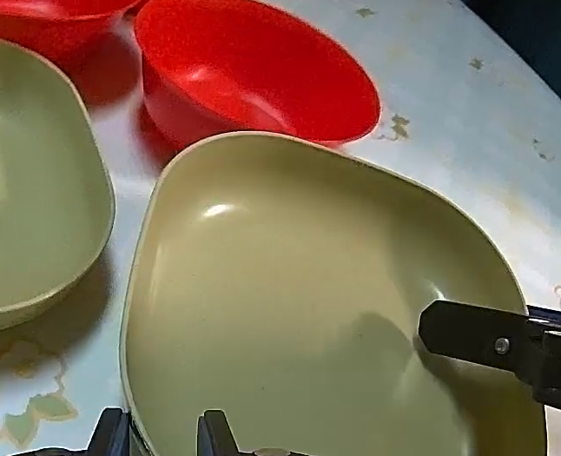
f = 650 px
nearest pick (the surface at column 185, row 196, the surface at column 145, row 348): the surface at column 145, row 348
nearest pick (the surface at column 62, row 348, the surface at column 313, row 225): the surface at column 62, row 348
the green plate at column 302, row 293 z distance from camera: 226 millimeters
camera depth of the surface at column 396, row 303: 240 millimeters
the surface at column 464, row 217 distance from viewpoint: 246 millimeters
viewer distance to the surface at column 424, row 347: 230 millimeters
